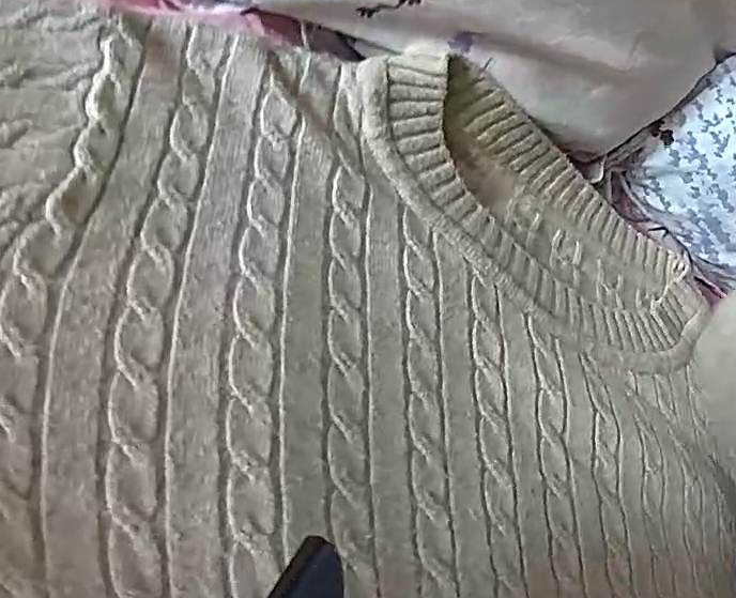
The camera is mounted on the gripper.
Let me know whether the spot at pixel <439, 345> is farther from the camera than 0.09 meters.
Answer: yes
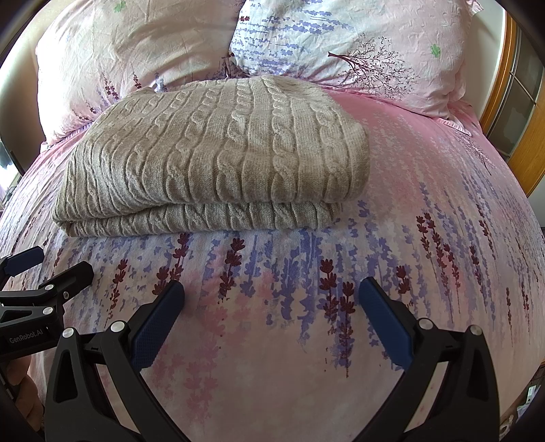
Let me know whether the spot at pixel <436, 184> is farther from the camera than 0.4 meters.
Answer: no
